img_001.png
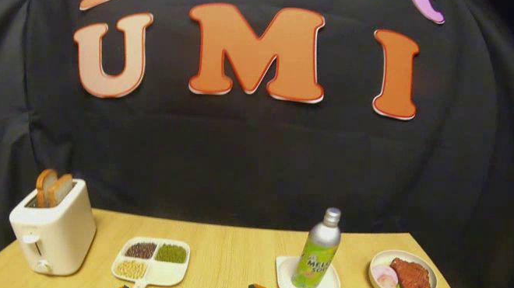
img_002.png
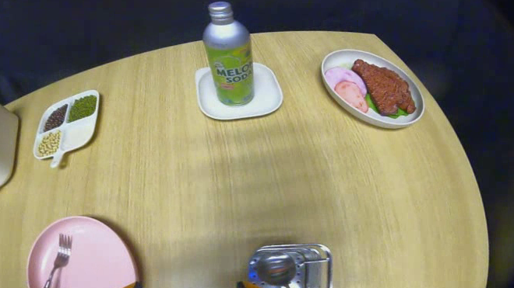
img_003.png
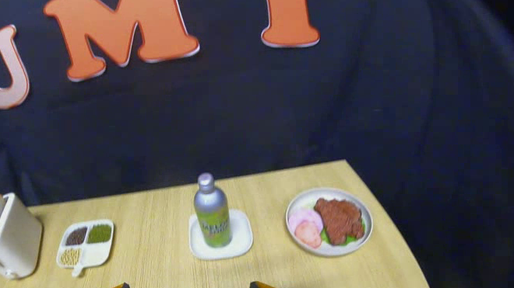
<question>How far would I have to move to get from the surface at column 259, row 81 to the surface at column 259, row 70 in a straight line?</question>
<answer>1.2 in</answer>
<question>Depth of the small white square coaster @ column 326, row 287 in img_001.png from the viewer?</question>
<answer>16.6 in</answer>
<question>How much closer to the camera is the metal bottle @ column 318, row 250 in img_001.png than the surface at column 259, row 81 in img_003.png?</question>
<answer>9.9 in</answer>
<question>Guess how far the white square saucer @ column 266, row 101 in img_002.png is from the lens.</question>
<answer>16.0 in</answer>
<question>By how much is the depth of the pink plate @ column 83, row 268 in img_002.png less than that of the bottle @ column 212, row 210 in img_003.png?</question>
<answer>6.4 in</answer>
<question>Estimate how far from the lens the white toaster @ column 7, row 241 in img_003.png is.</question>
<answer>12.1 in</answer>
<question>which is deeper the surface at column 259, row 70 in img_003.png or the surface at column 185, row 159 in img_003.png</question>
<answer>The surface at column 185, row 159 in img_003.png</answer>
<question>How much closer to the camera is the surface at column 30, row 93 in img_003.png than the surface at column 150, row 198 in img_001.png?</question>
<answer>9.2 in</answer>
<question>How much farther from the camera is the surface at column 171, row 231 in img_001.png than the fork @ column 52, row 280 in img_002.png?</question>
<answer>14.3 in</answer>
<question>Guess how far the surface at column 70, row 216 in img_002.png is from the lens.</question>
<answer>11.7 in</answer>
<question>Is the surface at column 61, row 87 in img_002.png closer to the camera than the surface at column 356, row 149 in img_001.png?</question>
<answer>Yes</answer>
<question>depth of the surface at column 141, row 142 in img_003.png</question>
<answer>26.4 in</answer>
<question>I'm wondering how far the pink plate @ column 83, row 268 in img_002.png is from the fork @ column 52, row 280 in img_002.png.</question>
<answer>2.6 in</answer>
